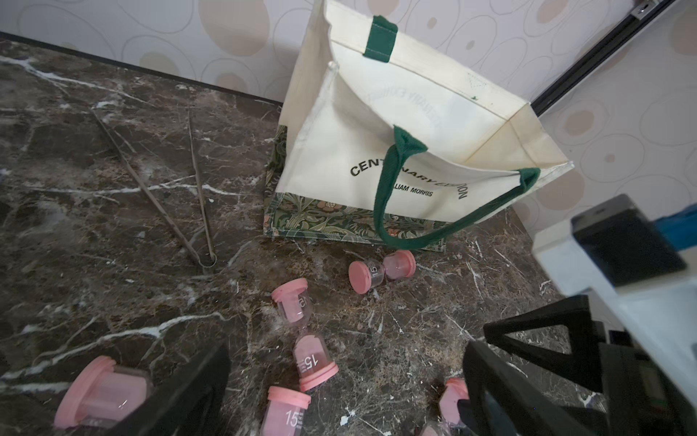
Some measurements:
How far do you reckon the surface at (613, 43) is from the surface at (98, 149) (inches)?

38.8

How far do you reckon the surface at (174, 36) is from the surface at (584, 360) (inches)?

24.6

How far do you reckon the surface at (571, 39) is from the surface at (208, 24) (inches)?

29.6

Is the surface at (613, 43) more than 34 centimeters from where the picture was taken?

yes

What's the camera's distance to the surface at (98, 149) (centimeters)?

30.1

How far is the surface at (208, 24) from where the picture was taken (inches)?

15.4

